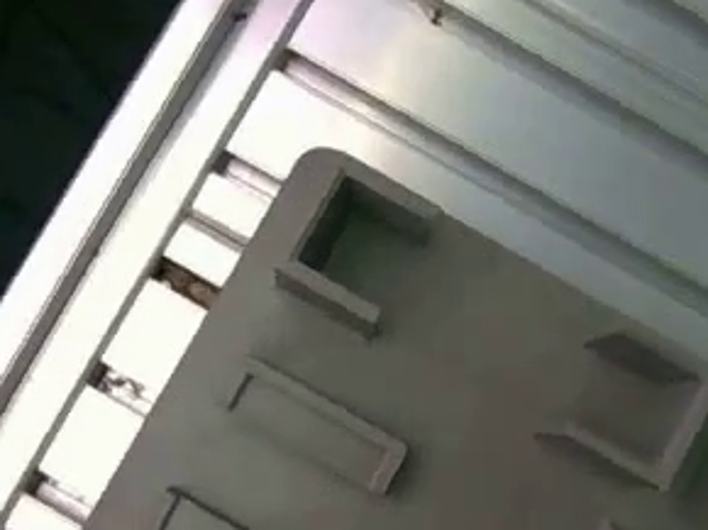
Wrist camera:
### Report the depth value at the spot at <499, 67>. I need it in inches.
Approx. 12.9 inches

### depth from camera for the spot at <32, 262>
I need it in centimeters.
Approx. 31.1 centimeters

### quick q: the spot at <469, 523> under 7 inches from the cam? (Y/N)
N

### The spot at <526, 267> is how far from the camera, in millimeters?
Approx. 310 millimeters

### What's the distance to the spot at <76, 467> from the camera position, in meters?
Approx. 0.302 meters

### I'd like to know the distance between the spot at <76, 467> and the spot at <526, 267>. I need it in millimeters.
Approx. 157 millimeters

